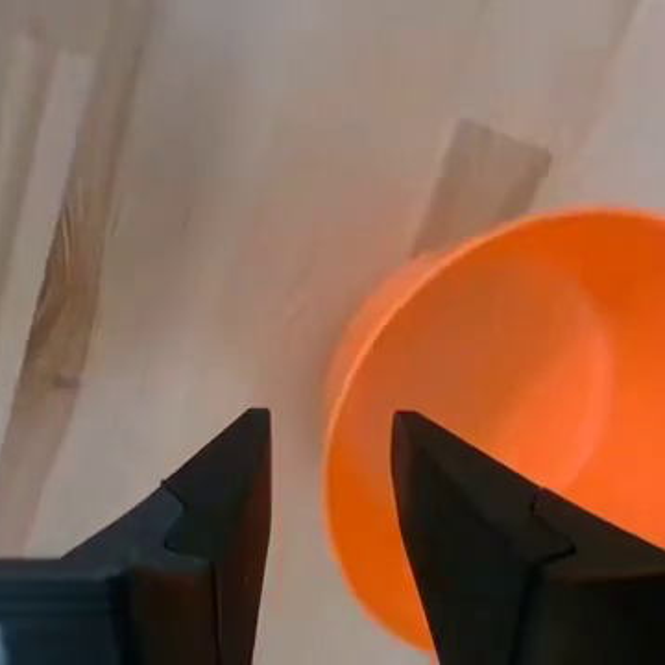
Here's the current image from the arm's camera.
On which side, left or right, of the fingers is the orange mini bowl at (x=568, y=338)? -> The orange mini bowl at (x=568, y=338) is positioned to the gripper's right.
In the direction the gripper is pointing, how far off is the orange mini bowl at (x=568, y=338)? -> Projected onto the approach axis, the distance from the fingertips to the orange mini bowl at (x=568, y=338) comes to 6.9 centimetres.
